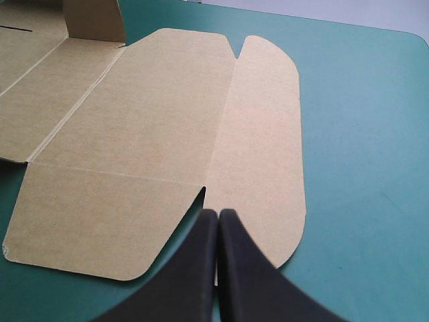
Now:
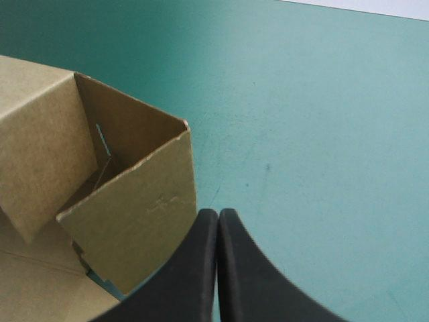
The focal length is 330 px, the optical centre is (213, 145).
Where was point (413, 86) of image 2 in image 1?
[378, 65]
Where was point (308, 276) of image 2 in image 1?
[303, 183]
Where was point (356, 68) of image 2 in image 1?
[327, 52]
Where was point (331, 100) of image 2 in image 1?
[309, 70]
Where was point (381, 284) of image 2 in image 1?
[375, 189]
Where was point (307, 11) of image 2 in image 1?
[281, 19]
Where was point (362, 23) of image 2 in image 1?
[329, 28]
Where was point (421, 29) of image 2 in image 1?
[378, 33]
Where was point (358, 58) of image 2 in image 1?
[329, 47]
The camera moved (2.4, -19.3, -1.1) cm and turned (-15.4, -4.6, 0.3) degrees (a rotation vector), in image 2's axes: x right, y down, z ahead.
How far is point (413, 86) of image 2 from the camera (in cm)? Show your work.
Same point in image 1: (378, 65)
Lens distortion: small
Without the rotation = (378, 65) rotated by (15.4, 4.6, -0.3) degrees = (434, -46)
Disparity in y = -46 - 86 = -132 px
Pixels from centre = -46 - 145 = -191 px
Depth = (focal length · move down - pixels from centre · move ahead) / disparity = (330 · (-19.3) - (-191) · (-1.1)) / (-132) = (-6369 - 210.1) / (-132) = -6579.1 / (-132) = 49.8 cm
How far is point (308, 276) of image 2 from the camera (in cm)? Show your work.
Same point in image 1: (303, 183)
Lens distortion: small
Without the rotation = (303, 183) rotated by (15.4, 4.6, -0.3) degrees = (333, 93)
Disparity in y = 93 - 276 = -183 px
Pixels from centre = 93 - 145 = -52 px
Depth = (focal length · move down - pixels from centre · move ahead) / disparity = (330 · (-19.3) - (-52) · (-1.1)) / (-183) = (-6369 - 57.2) / (-183) = -6426.2 / (-183) = 35.1 cm
